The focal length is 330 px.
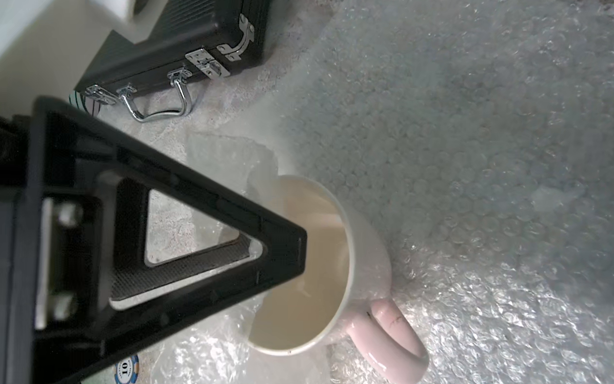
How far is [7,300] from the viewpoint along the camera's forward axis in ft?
0.218

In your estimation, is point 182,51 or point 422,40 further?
point 182,51

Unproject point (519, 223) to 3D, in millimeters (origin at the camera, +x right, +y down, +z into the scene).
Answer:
(127, 19, 208)

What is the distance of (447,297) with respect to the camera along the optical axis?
0.700ft

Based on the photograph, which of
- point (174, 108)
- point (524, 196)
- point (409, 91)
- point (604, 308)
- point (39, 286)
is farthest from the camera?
point (174, 108)

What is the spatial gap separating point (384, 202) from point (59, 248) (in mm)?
209

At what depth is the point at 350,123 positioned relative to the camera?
0.281 meters

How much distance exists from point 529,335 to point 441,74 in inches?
6.74

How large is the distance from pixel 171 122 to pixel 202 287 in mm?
343

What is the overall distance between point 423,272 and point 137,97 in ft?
1.360

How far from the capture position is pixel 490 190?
0.220m

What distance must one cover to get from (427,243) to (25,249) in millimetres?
216

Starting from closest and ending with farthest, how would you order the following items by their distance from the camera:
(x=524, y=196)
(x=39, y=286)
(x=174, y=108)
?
(x=39, y=286), (x=524, y=196), (x=174, y=108)

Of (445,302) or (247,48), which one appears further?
(247,48)

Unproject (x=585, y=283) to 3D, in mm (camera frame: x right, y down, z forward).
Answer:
(150, 47, 187)

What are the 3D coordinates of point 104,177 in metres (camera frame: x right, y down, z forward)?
(-0.053, -0.004, 0.083)

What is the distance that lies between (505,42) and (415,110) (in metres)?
0.066

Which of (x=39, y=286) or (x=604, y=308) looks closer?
(x=39, y=286)

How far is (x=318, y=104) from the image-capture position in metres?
0.301

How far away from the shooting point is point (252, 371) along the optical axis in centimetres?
25.6

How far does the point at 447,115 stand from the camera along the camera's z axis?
24.7cm

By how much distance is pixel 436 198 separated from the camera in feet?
0.767

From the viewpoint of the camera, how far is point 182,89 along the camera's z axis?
0.362 meters
